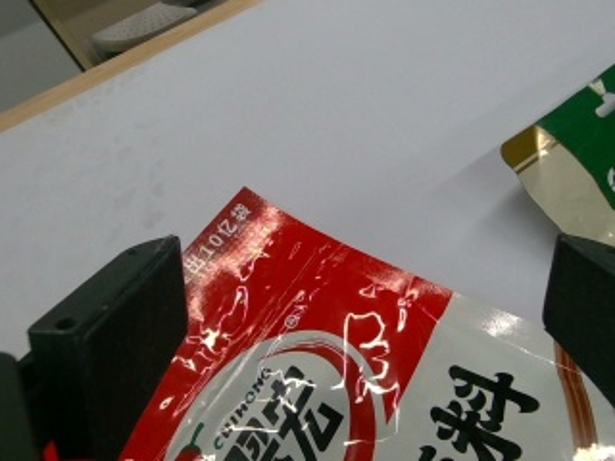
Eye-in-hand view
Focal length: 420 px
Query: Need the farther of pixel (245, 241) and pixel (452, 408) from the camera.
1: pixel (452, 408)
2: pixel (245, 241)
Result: 2
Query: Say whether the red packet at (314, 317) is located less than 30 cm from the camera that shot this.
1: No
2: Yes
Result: 2
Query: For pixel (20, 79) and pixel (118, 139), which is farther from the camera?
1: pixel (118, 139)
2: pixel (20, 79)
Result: 2
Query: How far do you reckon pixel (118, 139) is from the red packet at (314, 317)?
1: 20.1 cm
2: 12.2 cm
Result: 1
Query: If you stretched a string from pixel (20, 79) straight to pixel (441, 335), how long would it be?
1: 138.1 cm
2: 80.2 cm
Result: 1
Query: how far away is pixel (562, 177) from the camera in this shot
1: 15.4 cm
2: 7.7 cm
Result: 1
